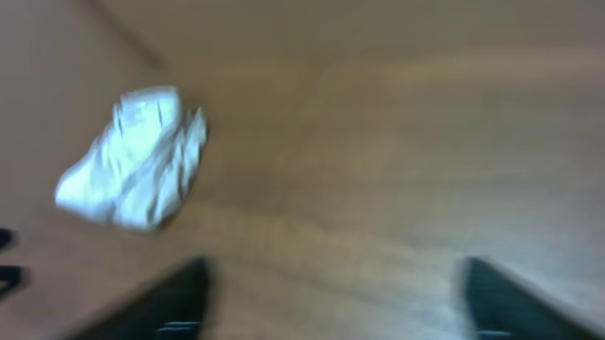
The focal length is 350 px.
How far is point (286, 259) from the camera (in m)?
0.522
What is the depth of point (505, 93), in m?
0.552
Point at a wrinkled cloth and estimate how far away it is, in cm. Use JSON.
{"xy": [123, 188], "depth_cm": 64.9}
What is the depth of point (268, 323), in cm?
47.6
